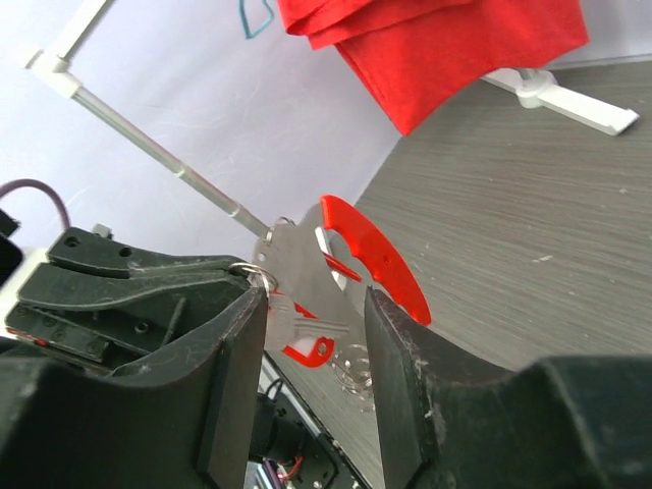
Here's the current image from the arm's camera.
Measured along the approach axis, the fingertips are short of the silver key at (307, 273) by 1.2 in.
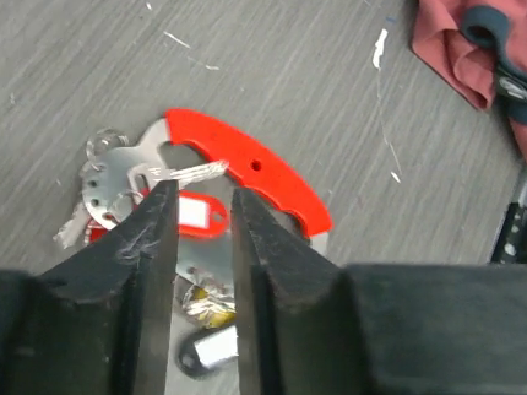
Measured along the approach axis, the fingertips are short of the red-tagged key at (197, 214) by 1.8 in.
